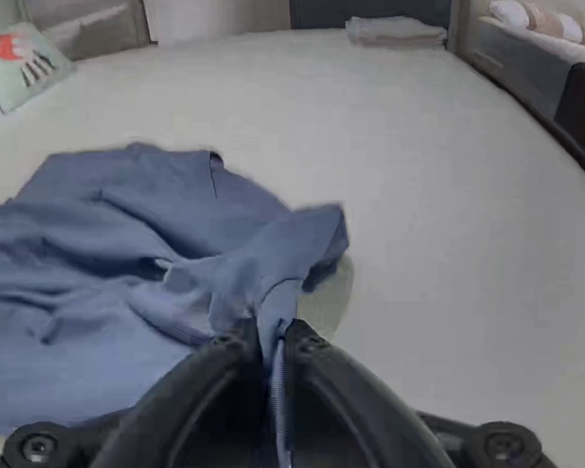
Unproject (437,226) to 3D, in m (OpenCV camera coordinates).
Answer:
(0.146, -0.004, 0.296)

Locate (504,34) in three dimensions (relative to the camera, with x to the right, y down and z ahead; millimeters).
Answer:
(1507, -1301, 1527)

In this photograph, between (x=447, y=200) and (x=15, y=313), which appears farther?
(x=447, y=200)

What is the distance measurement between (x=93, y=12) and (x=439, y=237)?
254.0 cm

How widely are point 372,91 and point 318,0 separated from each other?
2306 millimetres

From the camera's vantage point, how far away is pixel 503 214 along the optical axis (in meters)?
0.300

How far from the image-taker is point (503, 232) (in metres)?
0.283

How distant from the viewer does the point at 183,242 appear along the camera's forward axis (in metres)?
0.253

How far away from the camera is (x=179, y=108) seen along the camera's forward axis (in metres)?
0.534

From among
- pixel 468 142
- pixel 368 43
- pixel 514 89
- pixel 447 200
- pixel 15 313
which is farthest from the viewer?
pixel 514 89

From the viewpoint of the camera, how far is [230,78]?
0.639 meters

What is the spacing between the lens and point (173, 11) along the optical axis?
216.3 centimetres

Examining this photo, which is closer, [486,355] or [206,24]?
[486,355]

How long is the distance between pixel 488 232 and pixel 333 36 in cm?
92.3

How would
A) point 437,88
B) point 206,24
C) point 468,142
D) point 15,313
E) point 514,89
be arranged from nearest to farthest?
point 15,313
point 468,142
point 437,88
point 514,89
point 206,24

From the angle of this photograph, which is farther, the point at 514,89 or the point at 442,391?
the point at 514,89

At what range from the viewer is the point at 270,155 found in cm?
39.6

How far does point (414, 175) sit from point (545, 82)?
1.695 m

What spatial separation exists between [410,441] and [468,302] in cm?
21.7

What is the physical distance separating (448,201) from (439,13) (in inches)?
110.80

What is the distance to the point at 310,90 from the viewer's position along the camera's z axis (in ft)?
1.809

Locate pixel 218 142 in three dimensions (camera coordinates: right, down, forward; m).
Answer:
(-0.106, -0.130, 0.427)

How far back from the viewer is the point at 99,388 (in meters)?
0.160
